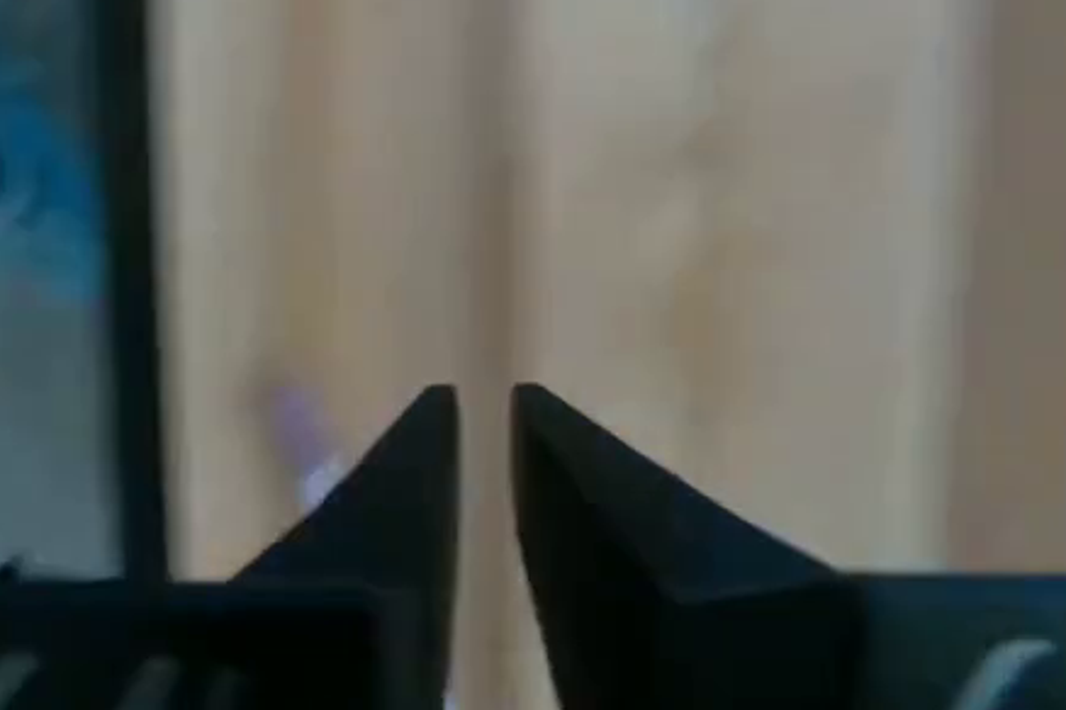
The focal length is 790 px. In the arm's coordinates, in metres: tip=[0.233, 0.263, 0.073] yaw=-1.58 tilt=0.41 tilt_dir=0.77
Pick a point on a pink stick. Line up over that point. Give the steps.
Pink stick: at (298, 434)
Going straight down, the gripper lands at: (561, 335)
Gap right in the picture ≈ -0.065 m
Gap up in the picture ≈ -0.027 m
Picture right, in the arm's axes = (cos(yaw), sin(yaw)) = (cos(-1.58), sin(-1.58)) = (-0.009, -1.000)
Picture up, in the arm's axes = (-sin(yaw), cos(yaw)) = (1.000, -0.009)
Move = gap right * picture right + gap up * picture up = -0.065 * (-0.009, -1.000) + (-0.027) * (1.000, -0.009) = (-0.026, 0.065) m
Target = tip + move = (0.233, 0.263) + (-0.026, 0.065) = (0.207, 0.328) m
Length of the move = sqrt((-0.026)^2 + 0.065^2) = 0.070 m
Lined up before moving (within 0.02 m)? 0.070 >= 0.02, so no
